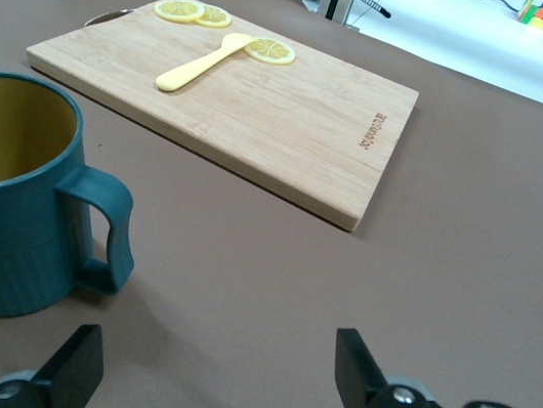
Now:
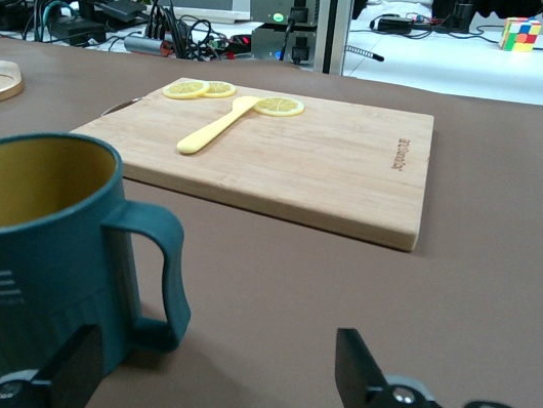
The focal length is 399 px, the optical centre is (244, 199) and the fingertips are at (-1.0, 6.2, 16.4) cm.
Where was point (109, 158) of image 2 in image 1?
[71, 115]
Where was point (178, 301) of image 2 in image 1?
[122, 256]
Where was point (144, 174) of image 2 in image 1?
[118, 105]
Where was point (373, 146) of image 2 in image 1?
[349, 116]
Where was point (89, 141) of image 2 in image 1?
[54, 91]
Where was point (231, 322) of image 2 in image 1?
[172, 272]
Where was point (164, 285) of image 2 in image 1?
[108, 245]
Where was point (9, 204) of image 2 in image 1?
out of view
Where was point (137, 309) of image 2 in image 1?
[87, 251]
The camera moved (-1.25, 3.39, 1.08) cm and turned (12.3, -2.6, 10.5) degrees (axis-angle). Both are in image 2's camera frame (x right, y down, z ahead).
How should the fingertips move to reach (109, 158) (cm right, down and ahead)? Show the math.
Match in image 1: (71, 115)
Lens distortion: small
Without the rotation = (71, 115) rotated by (-12.3, 2.6, -10.5) degrees = (90, 232)
Parallax in y = 232 - 158 = 74 px
Pixels from centre = 232 - 199 = 33 px
Depth = (focal length * move down - pixels from centre * move ahead) / parallax = (399 * 3.39 - 33 * 1.08) / 74 = (1352.61 - 35.64) / 74 = 1316.97 / 74 = 17.8 cm
Right of the camera = (x - centre x) * depth / focal length = (109 - 244) * 17.8 / 399 = -6.0 cm
Down from the camera = (y - centre y) * depth / focal length = (158 - 199) * 17.8 / 399 = -1.8 cm
From the fingertips = (right, down, depth) - fingertips = (-6.0, -1.8, 17.8) - (-1.0, 6.2, 16.4) = (-5.0, -8.0, 1.4) cm
Between the fingers? no
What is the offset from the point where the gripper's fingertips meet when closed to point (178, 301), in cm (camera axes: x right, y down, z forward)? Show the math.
Match in image 1: (122, 256)
Lens distortion: small
Without the rotation = (122, 256) rotated by (-12.3, 2.6, -10.5) degrees = (156, 367)
Parallax in y = 367 - 301 = 66 px
Pixels from centre = 367 - 199 = 168 px
Depth = (focal length * move down - pixels from centre * move ahead) / parallax = (399 * 3.39 - 168 * 1.08) / 66 = (1352.61 - 181.44) / 66 = 1171.17 / 66 = 17.7 cm
Right of the camera = (x - centre x) * depth / focal length = (178 - 244) * 17.7 / 399 = -2.9 cm
Down from the camera = (y - centre y) * depth / focal length = (301 - 199) * 17.7 / 399 = 4.5 cm
From the fingertips = (right, down, depth) - fingertips = (-2.9, 4.5, 17.7) - (-1.0, 6.2, 16.4) = (-1.9, -1.7, 1.3) cm
Between the fingers? maybe
